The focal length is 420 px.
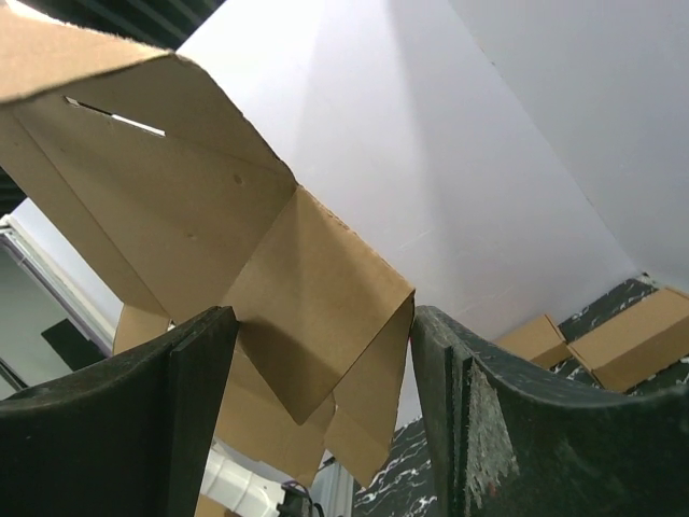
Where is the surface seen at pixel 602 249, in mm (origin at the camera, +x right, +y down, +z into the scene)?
(532, -27, 869)

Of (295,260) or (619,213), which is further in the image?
(619,213)

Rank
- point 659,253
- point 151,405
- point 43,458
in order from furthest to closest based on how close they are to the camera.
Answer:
point 659,253 → point 151,405 → point 43,458

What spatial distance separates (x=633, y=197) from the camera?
27.25 inches

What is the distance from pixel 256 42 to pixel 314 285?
2.793ft

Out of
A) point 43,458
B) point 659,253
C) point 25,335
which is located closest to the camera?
point 43,458

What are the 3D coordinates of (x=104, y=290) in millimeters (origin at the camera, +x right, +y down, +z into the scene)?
(-563, 65, 985)

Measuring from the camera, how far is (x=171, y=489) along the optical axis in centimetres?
10.1

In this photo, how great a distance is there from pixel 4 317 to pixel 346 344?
3999 millimetres

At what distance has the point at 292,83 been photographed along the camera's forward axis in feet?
2.819

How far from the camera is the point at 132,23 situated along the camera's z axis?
2.538m

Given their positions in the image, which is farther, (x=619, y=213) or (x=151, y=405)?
(x=619, y=213)

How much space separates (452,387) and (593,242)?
91.0 cm

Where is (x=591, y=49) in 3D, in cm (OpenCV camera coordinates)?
(32.2, -27.9, 54.7)

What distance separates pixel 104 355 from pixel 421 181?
0.827 meters

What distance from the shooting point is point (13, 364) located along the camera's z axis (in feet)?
10.582

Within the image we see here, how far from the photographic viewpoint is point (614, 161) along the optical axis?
0.669 meters

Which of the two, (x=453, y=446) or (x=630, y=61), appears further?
(x=630, y=61)

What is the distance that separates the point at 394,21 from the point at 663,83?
0.502 m

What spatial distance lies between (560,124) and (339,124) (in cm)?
41.3

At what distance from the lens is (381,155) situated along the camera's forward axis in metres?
0.871

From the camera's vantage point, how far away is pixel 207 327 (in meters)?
0.129

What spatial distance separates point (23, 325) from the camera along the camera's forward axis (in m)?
3.188
